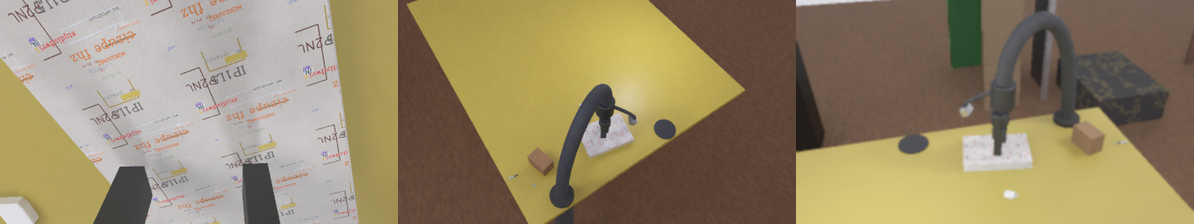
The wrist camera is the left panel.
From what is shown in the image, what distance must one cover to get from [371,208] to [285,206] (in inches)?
3.46

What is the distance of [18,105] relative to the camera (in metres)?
0.157

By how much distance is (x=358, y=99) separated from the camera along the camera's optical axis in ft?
0.451

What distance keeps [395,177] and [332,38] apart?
0.133m

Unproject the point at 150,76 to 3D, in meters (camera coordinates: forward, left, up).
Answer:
(0.114, 0.021, 0.016)

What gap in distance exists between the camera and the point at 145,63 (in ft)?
0.365

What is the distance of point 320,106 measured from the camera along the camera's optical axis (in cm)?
11.5

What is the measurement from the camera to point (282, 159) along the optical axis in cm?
13.3

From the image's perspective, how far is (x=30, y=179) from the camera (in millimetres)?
189

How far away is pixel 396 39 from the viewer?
119mm

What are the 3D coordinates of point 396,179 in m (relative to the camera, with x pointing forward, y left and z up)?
(0.166, -0.142, -0.049)

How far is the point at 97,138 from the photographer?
0.134 m

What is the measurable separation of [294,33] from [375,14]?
5.1 cm

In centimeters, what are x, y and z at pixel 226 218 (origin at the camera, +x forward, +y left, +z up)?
(16.2, -1.8, -7.0)

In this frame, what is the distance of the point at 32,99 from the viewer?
154mm

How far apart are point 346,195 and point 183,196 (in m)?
0.100
